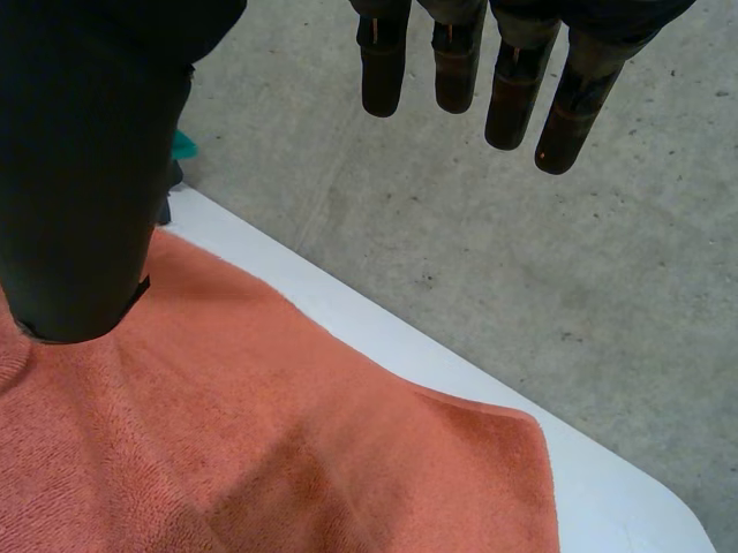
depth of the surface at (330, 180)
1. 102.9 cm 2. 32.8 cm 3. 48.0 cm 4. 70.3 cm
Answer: 4
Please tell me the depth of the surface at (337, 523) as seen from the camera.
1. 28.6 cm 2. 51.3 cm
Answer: 1
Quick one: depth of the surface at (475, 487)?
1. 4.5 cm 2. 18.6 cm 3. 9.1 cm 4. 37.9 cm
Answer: 4
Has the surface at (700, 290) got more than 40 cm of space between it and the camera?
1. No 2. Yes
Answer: 2
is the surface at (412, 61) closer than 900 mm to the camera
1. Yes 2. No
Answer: 1
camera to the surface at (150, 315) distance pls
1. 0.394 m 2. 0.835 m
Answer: 1
